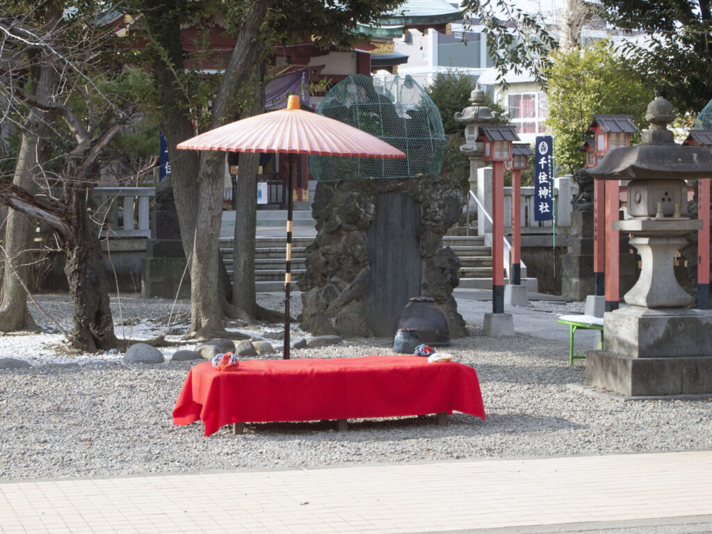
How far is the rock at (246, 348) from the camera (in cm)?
1661.7
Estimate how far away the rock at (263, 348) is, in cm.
1735.7
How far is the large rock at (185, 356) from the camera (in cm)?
1616.8
